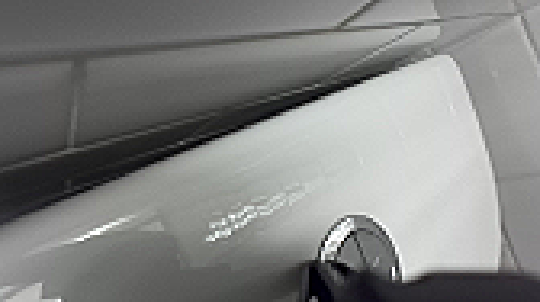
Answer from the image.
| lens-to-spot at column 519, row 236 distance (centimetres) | 32.2 |
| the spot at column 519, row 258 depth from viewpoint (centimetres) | 32.8 |
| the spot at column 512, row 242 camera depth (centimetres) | 32.8 |
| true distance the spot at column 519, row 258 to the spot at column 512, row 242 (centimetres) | 2.0 |
